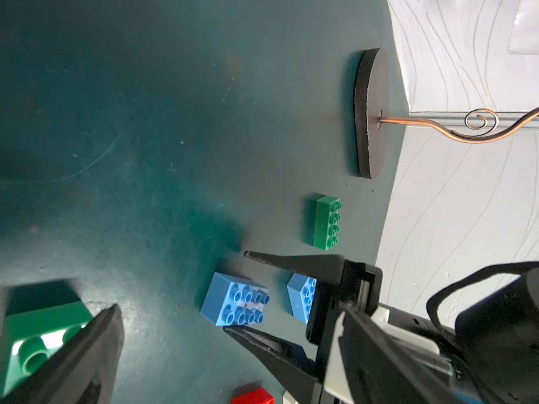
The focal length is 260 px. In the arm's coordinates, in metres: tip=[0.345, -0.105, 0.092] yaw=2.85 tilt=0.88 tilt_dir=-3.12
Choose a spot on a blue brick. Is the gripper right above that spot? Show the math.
Blue brick: at (235, 300)
Spot straight below the gripper: (129, 255)
Gap right in the image ≈ 0.072 m
Gap up in the image ≈ -0.060 m
Image right, in the arm's axes = (cos(yaw), sin(yaw)) = (cos(2.85), sin(2.85)) = (-0.958, 0.287)
Image up, in the arm's axes = (-sin(yaw), cos(yaw)) = (-0.287, -0.958)
Move = gap right × image right + gap up × image up = 0.072 × (-0.958, 0.287) + (-0.060) × (-0.287, -0.958) = (-0.052, 0.078) m
Target = tip + move = (0.345, -0.105) + (-0.052, 0.078) = (0.293, -0.027) m
Length of the move = √((-0.052)² + 0.078²) = 0.094 m
Lined up (within 0.02 m)? 0.094 ≥ 0.02, so no
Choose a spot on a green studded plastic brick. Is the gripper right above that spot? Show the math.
Green studded plastic brick: at (326, 229)
Spot straight below the gripper: (129, 255)
Gap right in the image ≈ 0.249 m
Gap up in the image ≈ -0.059 m (measured in the arm's xy plane; from this camera angle, the point appears above the landing spot)
Image right, in the arm's axes = (cos(yaw), sin(yaw)) = (cos(2.85), sin(2.85)) = (-0.958, 0.287)
Image up, in the arm's axes = (-sin(yaw), cos(yaw)) = (-0.287, -0.958)
Move = gap right × image right + gap up × image up = 0.249 × (-0.958, 0.287) + (-0.059) × (-0.287, -0.958) = (-0.222, 0.128) m
Target = tip + move = (0.345, -0.105) + (-0.222, 0.128) = (0.123, 0.023) m
Length of the move = √((-0.222)² + 0.128²) = 0.256 m
Lined up (within 0.02 m)? 0.256 ≥ 0.02, so no
